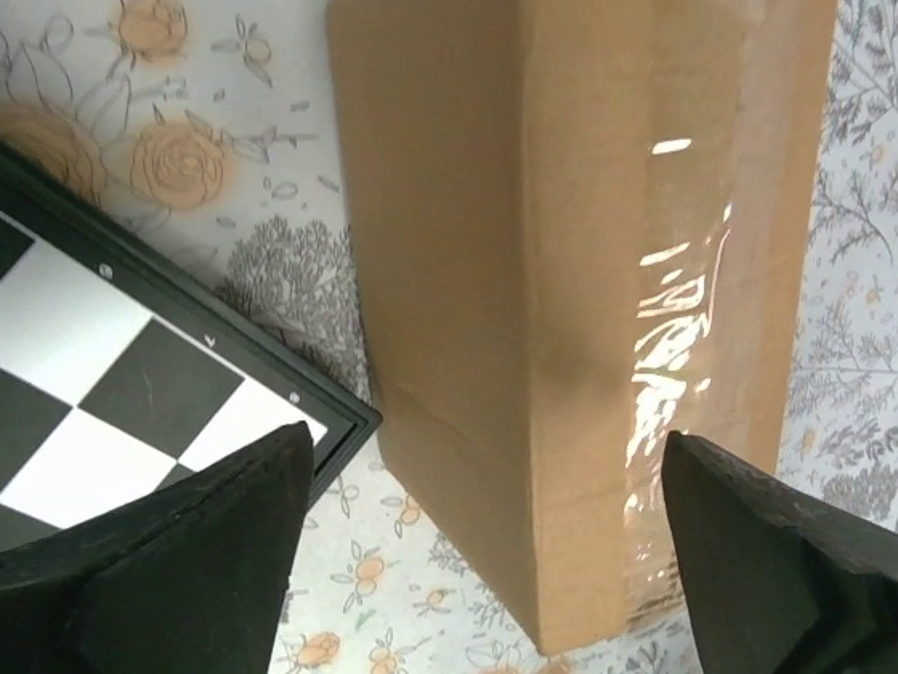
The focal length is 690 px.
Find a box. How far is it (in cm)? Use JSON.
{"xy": [581, 106], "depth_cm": 13.8}
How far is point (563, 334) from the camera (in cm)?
15.6
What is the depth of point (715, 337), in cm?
17.8
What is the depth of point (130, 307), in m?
0.203
